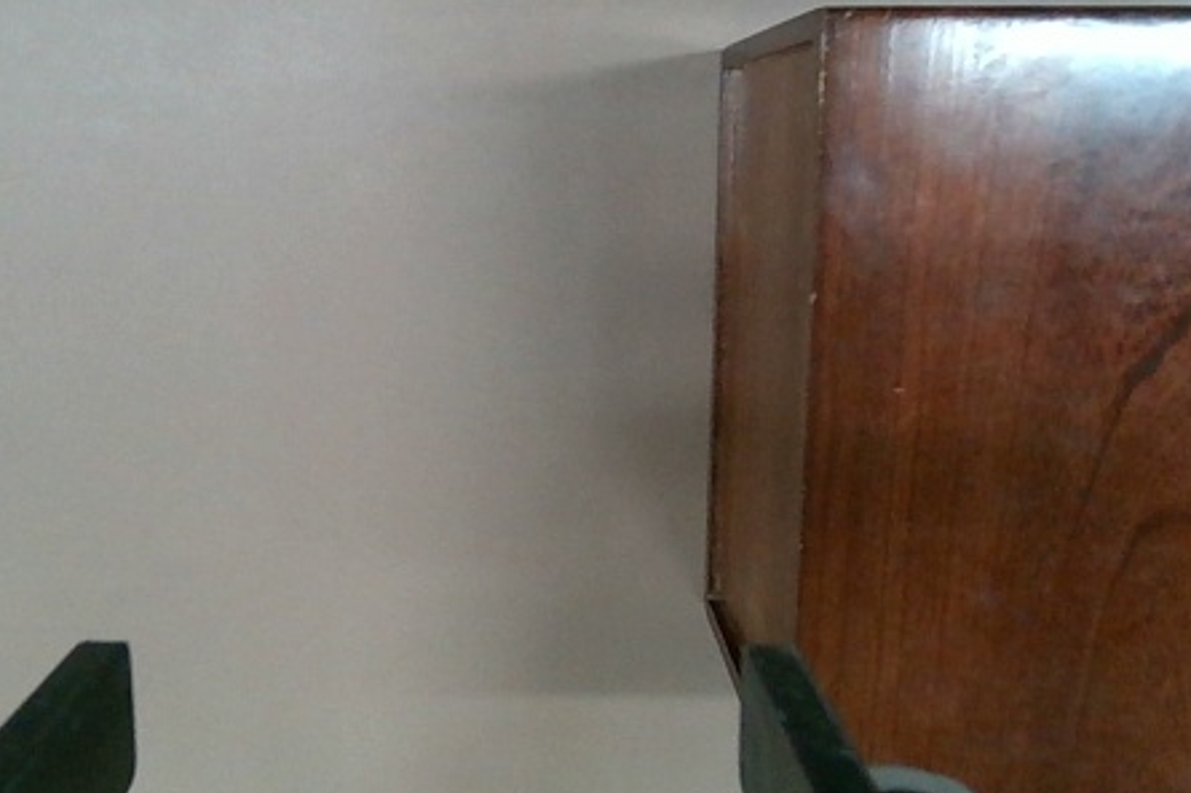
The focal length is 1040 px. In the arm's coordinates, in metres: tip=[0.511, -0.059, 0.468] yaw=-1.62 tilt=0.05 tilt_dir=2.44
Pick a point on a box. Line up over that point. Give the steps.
Box: pixel (1053, 408)
Going straight down, the gripper lands at: (507, 313)
Error right in the image ≈ 0.228 m
Error up in the image ≈ -0.016 m
Image right, in the arm's axes = (cos(yaw), sin(yaw)) = (cos(-1.62), sin(-1.62)) = (-0.049, -0.999)
Image up, in the arm's axes = (-sin(yaw), cos(yaw)) = (0.999, -0.049)
Move = error right × image right + error up × image up = 0.228 × (-0.049, -0.999) + (-0.016) × (0.999, -0.049) = (-0.027, -0.227) m
Goal = tip + move = (0.511, -0.059) + (-0.027, -0.227) = (0.484, -0.286) m
Length of the move = √((-0.027)² + (-0.227)²) = 0.229 m
Lined up before the move (within 0.02 m)? 0.229 ≥ 0.02, so no
